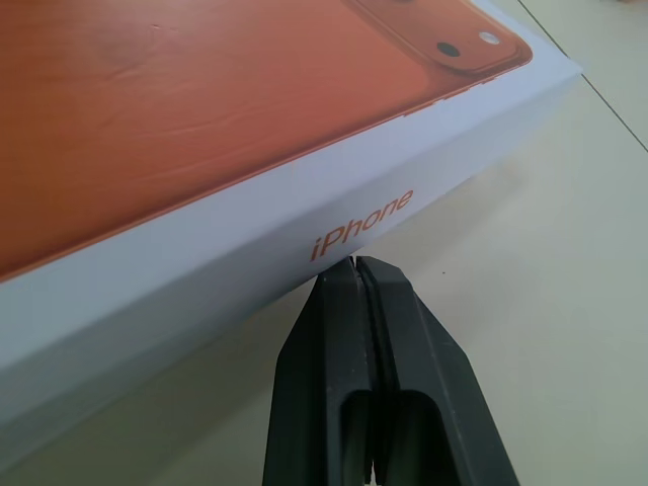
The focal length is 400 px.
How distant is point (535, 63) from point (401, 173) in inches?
2.63

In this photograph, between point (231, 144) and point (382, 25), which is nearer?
point (231, 144)

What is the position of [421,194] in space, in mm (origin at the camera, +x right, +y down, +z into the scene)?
(24, -11, 94)

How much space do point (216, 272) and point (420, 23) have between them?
9.6 cm

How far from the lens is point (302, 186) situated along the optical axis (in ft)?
0.218

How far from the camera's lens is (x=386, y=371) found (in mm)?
61

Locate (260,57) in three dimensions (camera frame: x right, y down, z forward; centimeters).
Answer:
(-1.3, -4.0, 8.6)

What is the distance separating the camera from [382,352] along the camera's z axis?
0.064 metres

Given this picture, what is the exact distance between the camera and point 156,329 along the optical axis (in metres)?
0.062

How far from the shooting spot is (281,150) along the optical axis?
0.071m

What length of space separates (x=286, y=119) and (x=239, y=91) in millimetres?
12

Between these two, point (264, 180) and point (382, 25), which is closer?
point (264, 180)

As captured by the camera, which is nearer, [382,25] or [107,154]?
[107,154]

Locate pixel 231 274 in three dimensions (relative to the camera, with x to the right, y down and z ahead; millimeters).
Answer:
(-14, 5, 64)

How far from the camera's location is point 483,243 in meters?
0.146

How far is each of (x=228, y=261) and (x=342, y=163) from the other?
0.088 ft

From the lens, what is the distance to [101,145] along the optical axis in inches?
2.63

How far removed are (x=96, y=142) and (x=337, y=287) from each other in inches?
1.95

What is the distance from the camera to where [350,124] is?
7.8cm

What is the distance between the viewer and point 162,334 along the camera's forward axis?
0.064 m

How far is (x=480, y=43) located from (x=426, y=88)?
0.035 metres
